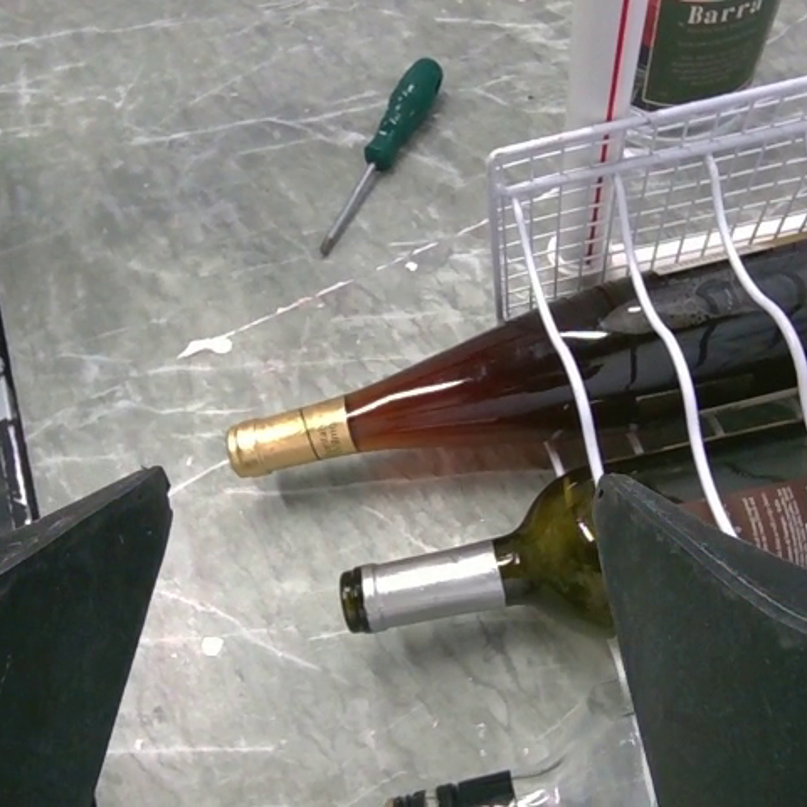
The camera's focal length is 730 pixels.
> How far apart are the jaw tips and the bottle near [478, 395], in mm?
roughly 198 mm
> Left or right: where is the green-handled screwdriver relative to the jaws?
My answer: right.
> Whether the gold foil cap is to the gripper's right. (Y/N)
N
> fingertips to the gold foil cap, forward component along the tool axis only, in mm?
Around 133 mm to go.
